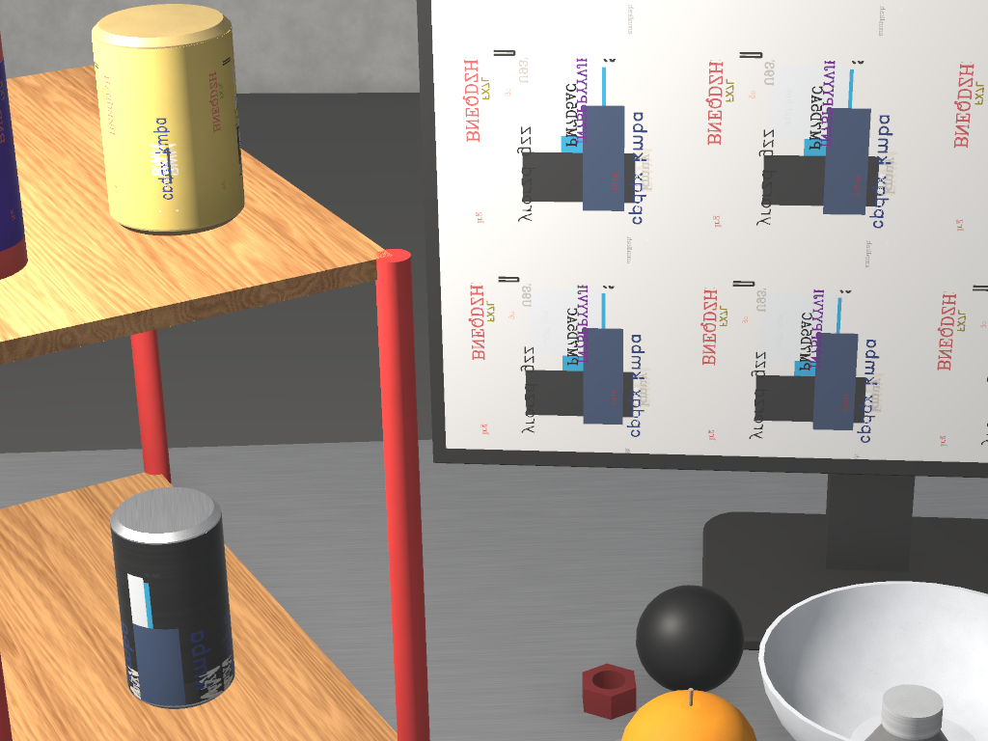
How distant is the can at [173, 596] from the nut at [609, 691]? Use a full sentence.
Going straight from the nut at [609, 691] to the can at [173, 596] covers 0.27 m.
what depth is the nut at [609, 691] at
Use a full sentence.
The image puts the nut at [609, 691] at a depth of 1.29 m.
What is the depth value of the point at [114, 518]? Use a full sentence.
From the lens, the point at [114, 518] is about 1.26 m away.
